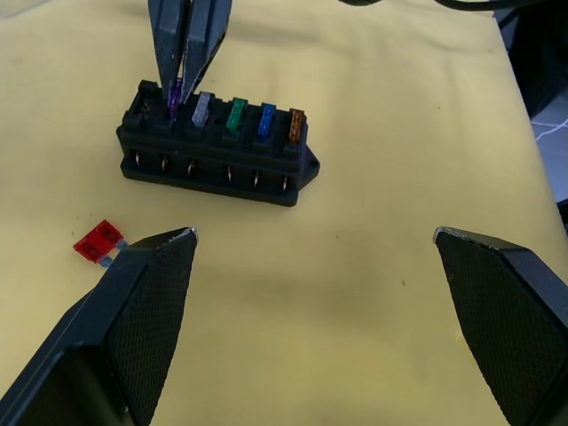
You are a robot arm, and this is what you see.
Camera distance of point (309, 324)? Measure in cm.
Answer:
That's 15.4 cm.
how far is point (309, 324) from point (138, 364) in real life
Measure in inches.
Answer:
It comes to 3.9 in.
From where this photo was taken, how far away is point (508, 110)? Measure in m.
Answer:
Maybe 0.257 m.
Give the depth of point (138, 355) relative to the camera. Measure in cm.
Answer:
I'd estimate 6.4 cm.
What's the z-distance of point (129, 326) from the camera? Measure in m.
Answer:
Maybe 0.061 m.
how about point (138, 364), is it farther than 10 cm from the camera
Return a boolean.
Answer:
false
